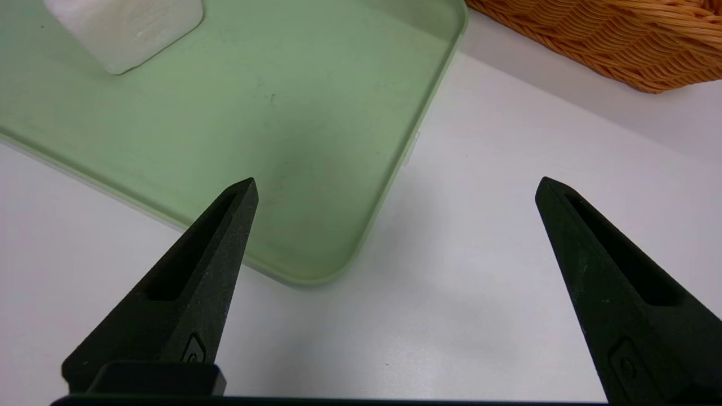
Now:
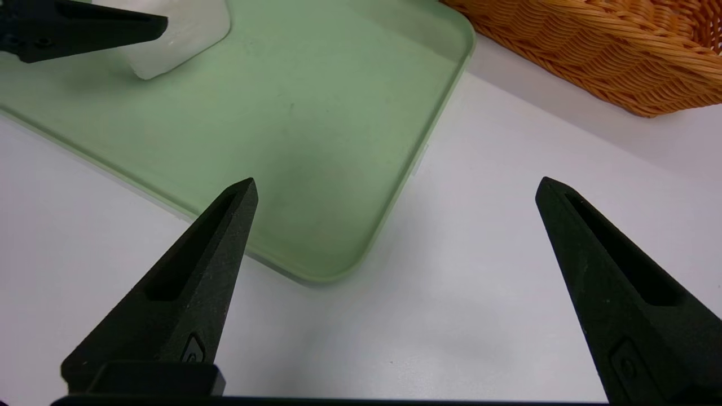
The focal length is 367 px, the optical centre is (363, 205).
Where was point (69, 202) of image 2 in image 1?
[41, 211]
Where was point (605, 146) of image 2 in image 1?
[608, 126]
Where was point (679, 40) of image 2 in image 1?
[690, 9]
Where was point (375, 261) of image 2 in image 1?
[368, 260]
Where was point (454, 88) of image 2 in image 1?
[446, 70]
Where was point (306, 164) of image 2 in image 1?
[291, 160]
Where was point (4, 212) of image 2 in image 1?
out of view
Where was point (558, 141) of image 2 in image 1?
[558, 123]
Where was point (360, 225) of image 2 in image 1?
[350, 222]
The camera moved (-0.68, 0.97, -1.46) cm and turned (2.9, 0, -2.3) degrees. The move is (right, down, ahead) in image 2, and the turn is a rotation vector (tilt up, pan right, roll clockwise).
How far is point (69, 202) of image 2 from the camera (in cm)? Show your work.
In image 1: (41, 211)
Lens distortion: small
With the camera's turn undone = (41, 211) rotated by (-2.9, 0, 2.3) degrees = (40, 217)
Shift in x = 40 − 69 = -29 px
Pixels from centre = 40 − 363 = -323 px
Depth = (focal length × move right − pixels from centre × move ahead) ÷ shift = (367 × (-0.68) − (-323) × (-1.46)) ÷ (-29) = (-249.56 − 471.58) ÷ (-29) = -721.14 ÷ (-29) = 24.9 cm
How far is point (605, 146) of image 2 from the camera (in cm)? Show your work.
In image 1: (608, 126)
Lens distortion: small
With the camera's turn undone = (608, 126) rotated by (-2.9, 0, 2.3) degrees = (608, 155)
Shift in y = 155 − 146 = 9 px, too small to triangulate
Estimated depth ≈ 30.6 cm
